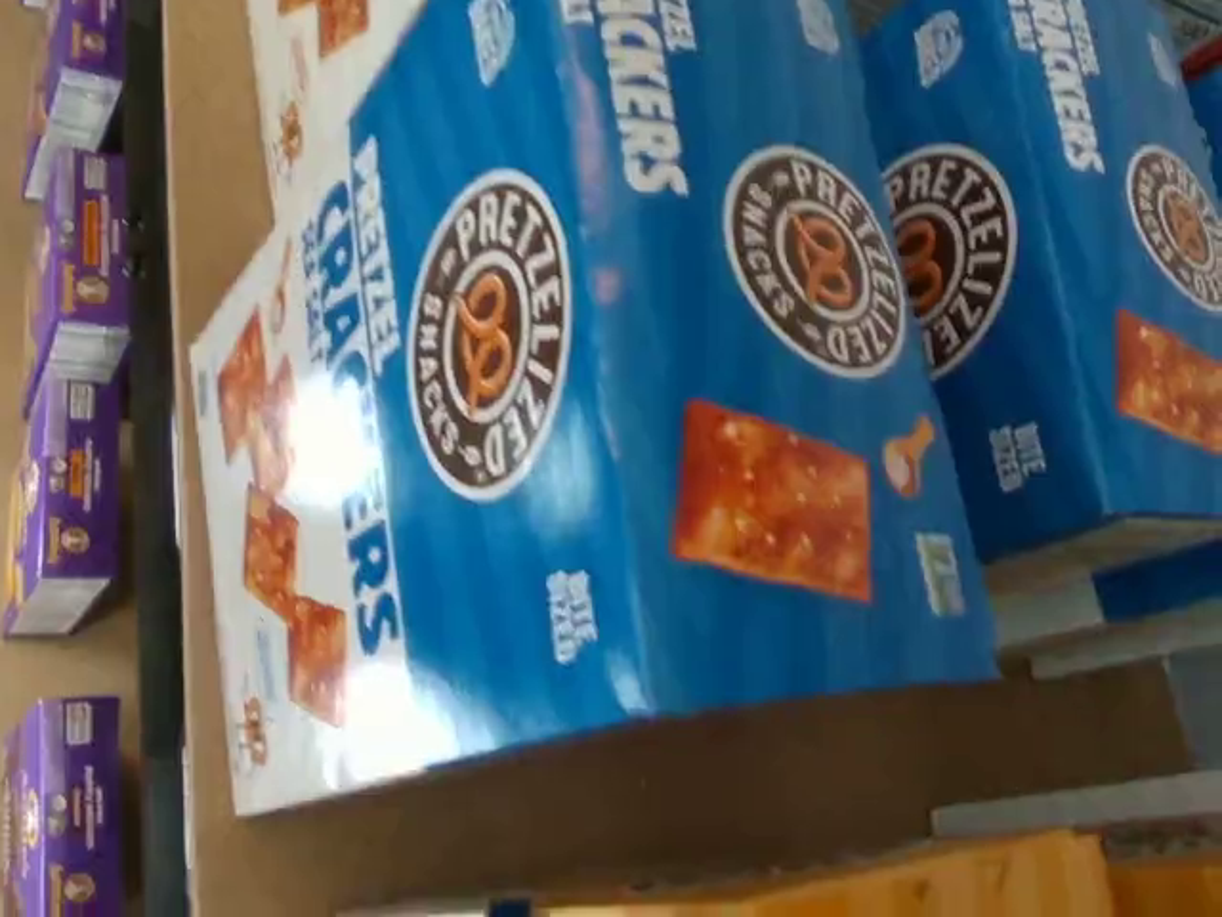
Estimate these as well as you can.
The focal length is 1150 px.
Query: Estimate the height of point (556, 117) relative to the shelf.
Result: Approximately 208 mm
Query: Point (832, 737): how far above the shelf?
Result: Approximately 0 mm
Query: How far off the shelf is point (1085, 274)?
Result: Approximately 210 mm
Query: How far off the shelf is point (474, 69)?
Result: Approximately 187 mm
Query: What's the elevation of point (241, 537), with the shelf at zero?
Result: Approximately 38 mm
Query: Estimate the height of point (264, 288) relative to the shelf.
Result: Approximately 74 mm
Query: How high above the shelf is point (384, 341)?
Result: Approximately 141 mm
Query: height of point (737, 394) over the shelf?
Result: Approximately 217 mm
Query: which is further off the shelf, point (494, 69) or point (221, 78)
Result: Point (494, 69)
